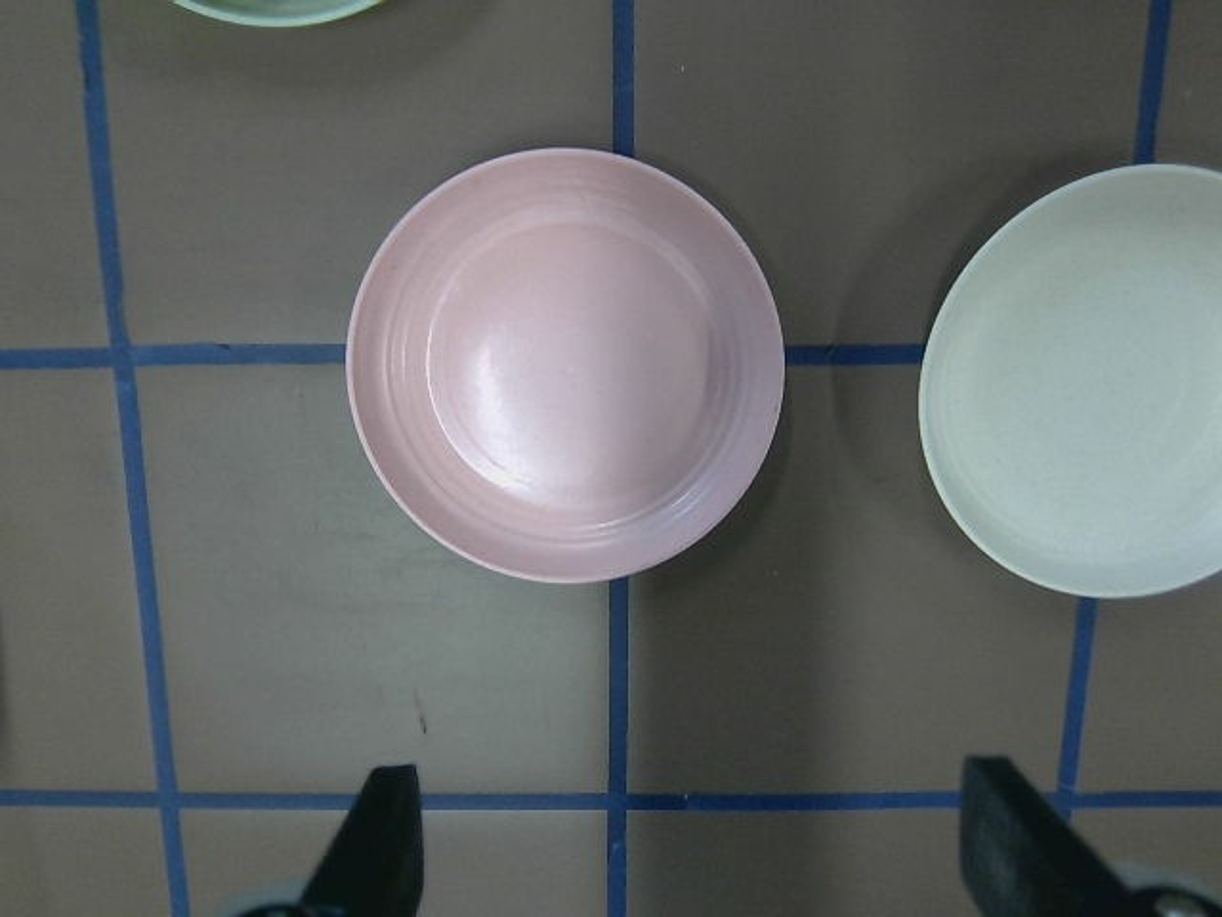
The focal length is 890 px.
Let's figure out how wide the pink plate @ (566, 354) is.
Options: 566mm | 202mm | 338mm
202mm
